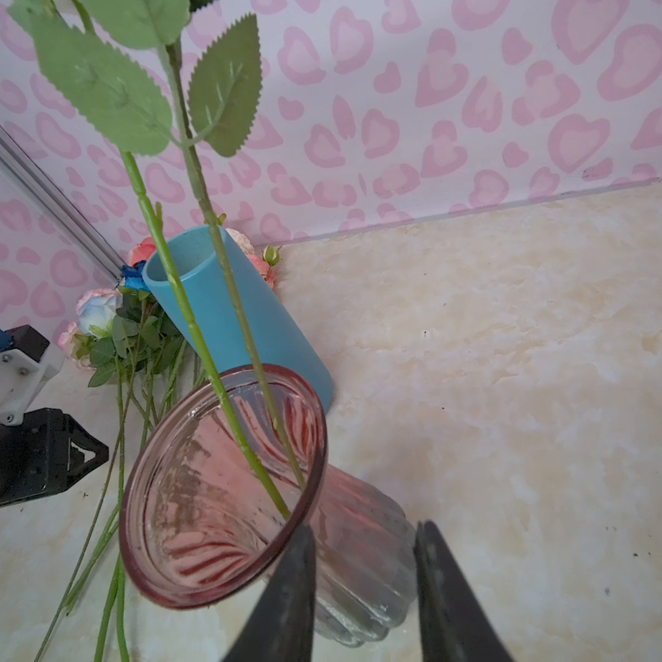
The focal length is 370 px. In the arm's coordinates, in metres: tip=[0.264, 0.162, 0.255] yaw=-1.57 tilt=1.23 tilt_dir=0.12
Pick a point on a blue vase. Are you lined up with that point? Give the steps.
Blue vase: pixel (283, 348)
Going straight down, the gripper lands at: (466, 640)
Gap right in the image ~ -0.117 m
Gap up in the image ~ 0.197 m
Image right, in the arm's axes = (cos(yaw), sin(yaw)) = (cos(-1.57), sin(-1.57)) = (0.001, -1.000)
Image up, in the arm's axes = (-sin(yaw), cos(yaw)) = (1.000, 0.001)
Move = gap right * image right + gap up * image up = -0.117 * (0.001, -1.000) + 0.197 * (1.000, 0.001) = (0.197, 0.117) m
New position = tip + move = (0.264, 0.162) + (0.197, 0.117) = (0.461, 0.279) m
Distance to move = sqrt(0.197**2 + 0.117**2) = 0.229 m
Lined up (within 0.02 m)? 0.229 >= 0.02, so no
